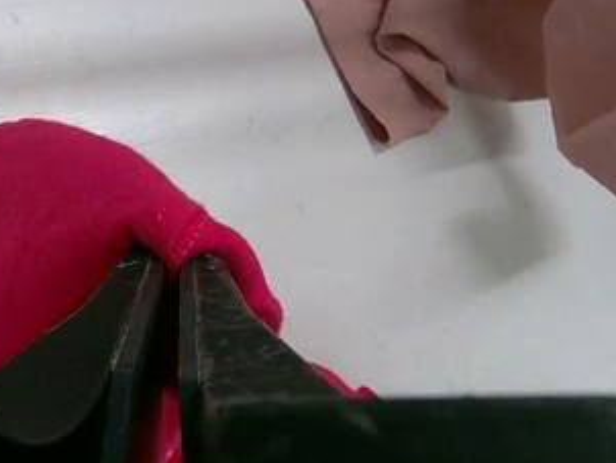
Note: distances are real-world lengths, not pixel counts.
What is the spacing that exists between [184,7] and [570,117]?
0.785ft

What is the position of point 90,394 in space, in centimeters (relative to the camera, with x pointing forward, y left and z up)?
(7.8, 2.1, -1.6)

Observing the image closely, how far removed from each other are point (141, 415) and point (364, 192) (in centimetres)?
40.7

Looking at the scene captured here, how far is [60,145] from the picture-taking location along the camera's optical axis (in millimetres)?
151

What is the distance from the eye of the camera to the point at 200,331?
0.099 metres

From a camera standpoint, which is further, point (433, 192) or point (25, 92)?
point (433, 192)

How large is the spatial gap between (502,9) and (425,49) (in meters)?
0.086

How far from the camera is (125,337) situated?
0.316 feet

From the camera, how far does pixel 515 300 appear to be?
55.2cm

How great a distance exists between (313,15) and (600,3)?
17.0 cm

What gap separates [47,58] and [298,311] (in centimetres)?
19.2

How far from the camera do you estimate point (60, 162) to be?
0.148 m

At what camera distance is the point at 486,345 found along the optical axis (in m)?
0.526

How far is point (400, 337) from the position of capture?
48.7 centimetres

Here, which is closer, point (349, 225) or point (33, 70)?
point (33, 70)

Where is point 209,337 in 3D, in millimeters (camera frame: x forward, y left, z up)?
(97, 12, -13)

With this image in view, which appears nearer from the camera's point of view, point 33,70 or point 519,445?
point 519,445

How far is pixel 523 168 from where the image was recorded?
59.1cm

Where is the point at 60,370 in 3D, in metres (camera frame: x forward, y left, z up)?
(0.085, 0.027, -0.015)

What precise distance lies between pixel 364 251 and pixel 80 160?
1.141ft

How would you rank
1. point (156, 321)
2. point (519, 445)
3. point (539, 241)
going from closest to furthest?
1. point (519, 445)
2. point (156, 321)
3. point (539, 241)

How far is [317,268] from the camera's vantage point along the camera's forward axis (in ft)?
1.521

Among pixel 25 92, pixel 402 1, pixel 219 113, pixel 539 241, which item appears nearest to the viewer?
pixel 25 92
